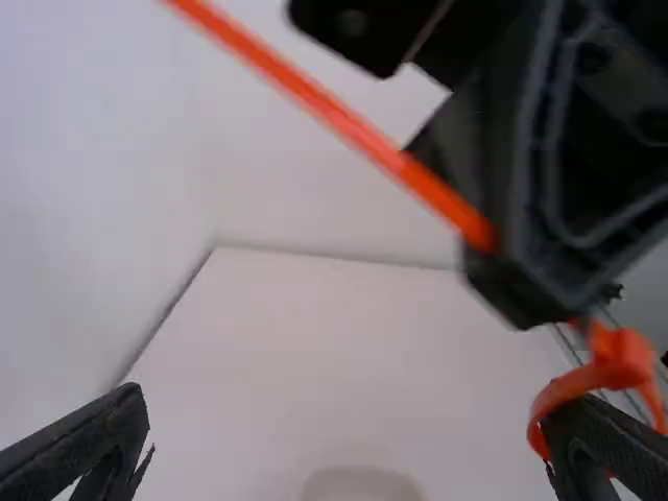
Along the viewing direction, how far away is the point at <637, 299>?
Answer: Around 89.6 cm.
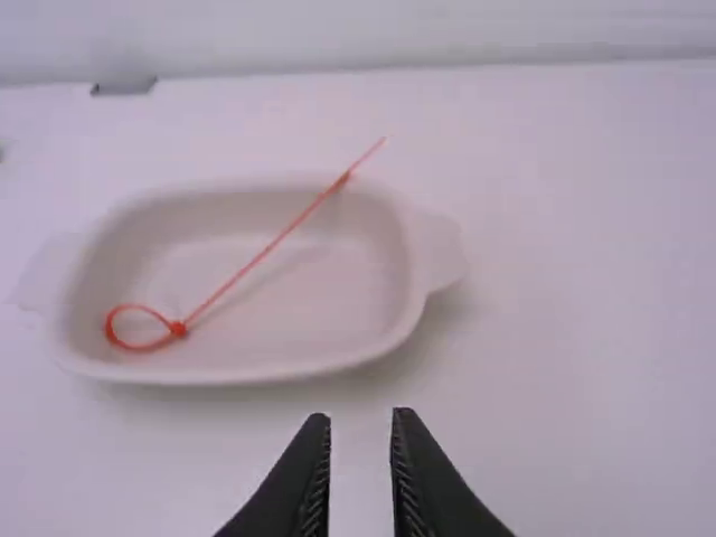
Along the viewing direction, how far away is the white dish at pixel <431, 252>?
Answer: Around 24.3 cm.
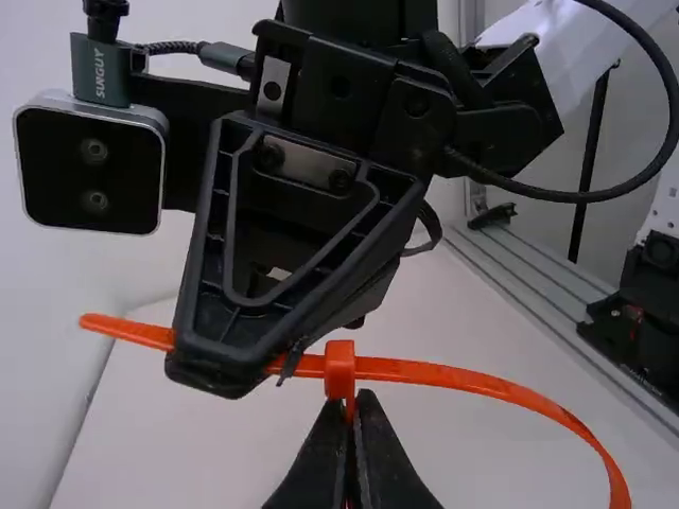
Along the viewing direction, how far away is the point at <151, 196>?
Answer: Around 14.5 cm.
